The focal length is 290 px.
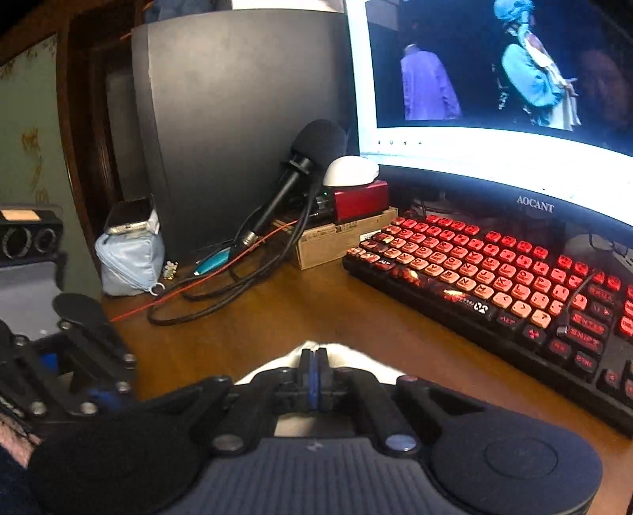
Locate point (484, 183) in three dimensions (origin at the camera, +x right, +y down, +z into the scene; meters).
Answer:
(0.180, -0.110, 0.263)

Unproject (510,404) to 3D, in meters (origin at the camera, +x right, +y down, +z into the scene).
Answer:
(0.130, 0.078, 0.153)

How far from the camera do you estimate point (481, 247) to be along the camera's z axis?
263mm

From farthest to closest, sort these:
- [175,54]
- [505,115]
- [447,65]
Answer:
[175,54] > [447,65] > [505,115]

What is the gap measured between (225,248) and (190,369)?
0.254 m

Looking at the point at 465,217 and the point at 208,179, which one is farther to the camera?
the point at 208,179

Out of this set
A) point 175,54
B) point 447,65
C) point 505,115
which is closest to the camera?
point 505,115

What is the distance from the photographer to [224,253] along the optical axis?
0.427 meters

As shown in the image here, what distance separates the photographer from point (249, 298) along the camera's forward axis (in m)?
0.324

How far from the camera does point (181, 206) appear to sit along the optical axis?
0.397m

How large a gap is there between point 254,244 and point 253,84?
0.255 meters

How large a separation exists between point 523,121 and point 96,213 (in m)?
2.146

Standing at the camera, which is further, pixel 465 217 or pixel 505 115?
pixel 465 217

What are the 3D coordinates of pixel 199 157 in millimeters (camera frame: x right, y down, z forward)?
(-171, -191, 381)

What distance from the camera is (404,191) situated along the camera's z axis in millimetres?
400

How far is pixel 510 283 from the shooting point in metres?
0.213

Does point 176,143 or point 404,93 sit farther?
point 176,143

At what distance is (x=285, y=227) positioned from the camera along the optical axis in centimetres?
37.7

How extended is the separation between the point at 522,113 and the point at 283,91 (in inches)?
13.68

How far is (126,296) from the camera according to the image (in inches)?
14.57

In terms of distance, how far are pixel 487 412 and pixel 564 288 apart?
0.206m

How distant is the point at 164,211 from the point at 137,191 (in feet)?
7.706

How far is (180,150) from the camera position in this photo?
0.363 m
